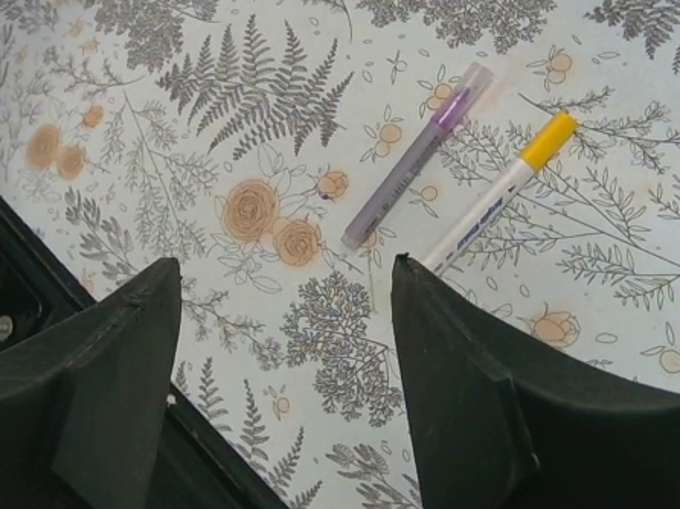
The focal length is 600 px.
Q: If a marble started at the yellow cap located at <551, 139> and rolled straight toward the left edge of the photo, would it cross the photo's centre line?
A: Yes.
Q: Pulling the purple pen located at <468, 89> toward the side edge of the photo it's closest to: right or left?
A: Right.
